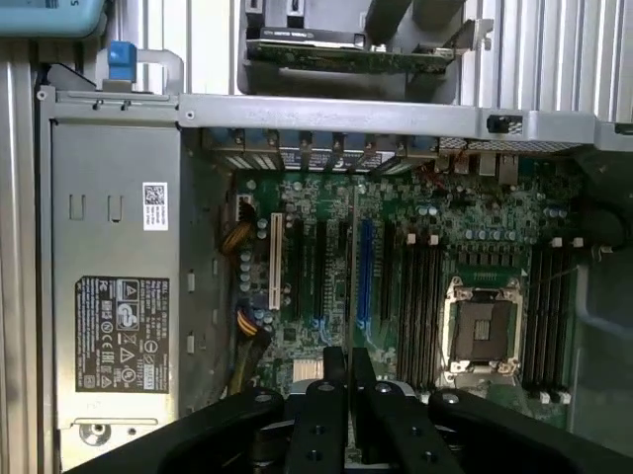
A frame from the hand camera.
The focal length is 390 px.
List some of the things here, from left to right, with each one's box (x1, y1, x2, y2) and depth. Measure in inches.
light blue plastic object: [108, 41, 137, 83], 8.1 in
green motherboard: [235, 157, 583, 427], 14.2 in

